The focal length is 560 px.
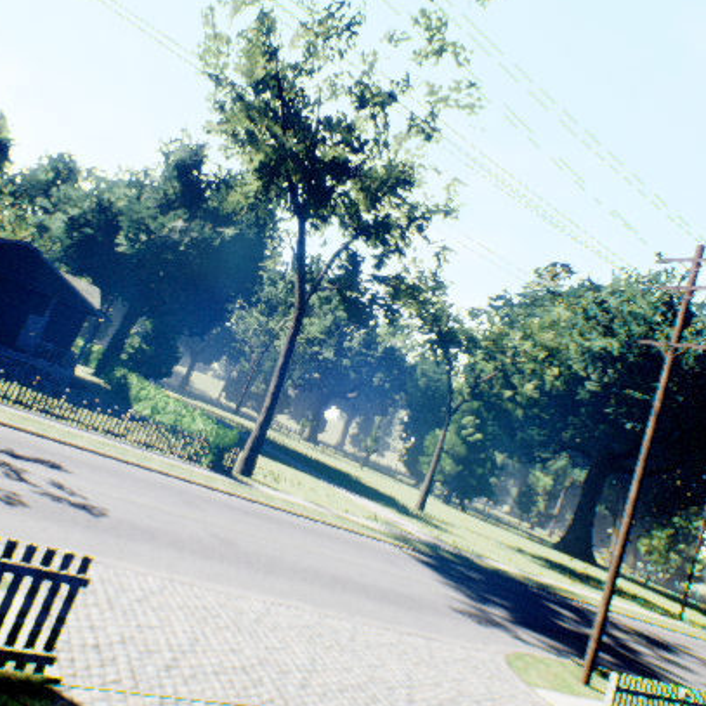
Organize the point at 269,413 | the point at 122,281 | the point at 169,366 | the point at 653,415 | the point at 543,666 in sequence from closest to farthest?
the point at 543,666
the point at 653,415
the point at 269,413
the point at 122,281
the point at 169,366

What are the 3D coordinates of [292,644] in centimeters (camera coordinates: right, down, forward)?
(-107, 469, 940)

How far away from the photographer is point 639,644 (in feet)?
85.4

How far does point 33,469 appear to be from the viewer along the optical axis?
12738 mm

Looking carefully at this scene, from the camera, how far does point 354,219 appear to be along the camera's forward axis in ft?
111

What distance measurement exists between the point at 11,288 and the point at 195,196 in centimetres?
1907

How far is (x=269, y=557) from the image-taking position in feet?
46.4

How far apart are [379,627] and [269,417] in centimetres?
1511

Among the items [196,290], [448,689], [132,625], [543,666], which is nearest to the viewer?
[132,625]

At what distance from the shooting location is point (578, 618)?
2608 centimetres

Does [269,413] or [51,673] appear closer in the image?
[51,673]

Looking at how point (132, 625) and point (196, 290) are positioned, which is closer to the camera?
point (132, 625)

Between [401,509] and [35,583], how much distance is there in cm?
3916

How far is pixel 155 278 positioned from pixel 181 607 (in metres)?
42.1

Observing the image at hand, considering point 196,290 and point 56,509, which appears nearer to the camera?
point 56,509

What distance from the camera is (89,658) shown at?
6.48 m

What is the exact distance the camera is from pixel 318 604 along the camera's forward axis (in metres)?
12.2

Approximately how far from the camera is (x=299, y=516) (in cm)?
2181

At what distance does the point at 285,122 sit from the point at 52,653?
2434 cm

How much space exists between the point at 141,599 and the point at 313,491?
22.9 m

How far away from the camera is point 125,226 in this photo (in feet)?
134

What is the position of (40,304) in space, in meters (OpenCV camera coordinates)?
(-19.76, -3.10, 32.79)

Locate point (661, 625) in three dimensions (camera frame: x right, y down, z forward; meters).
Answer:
(17.95, 15.91, 36.82)
